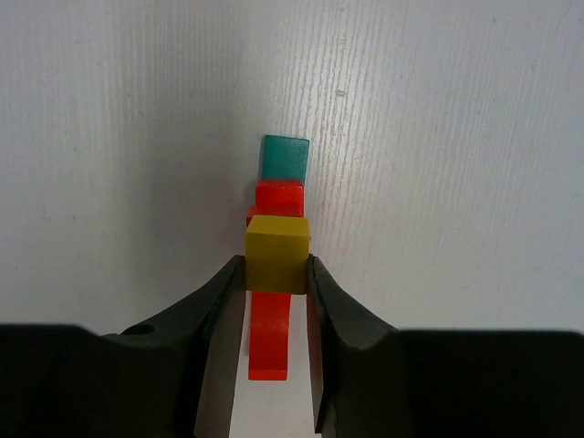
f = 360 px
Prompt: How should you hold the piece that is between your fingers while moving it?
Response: Firmly, keeping it level

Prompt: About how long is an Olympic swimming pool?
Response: 50 metres

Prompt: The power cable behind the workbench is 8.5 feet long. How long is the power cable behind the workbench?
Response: 8.5 feet

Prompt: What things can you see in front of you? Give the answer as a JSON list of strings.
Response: ["yellow block", "red blocks", "teal block", "black gripper fingers", "pale surface"]

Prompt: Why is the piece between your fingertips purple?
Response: The piece between your fingertips is yellow, not purple.

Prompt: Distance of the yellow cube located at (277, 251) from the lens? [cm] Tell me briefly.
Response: It's 13.8 cm away.

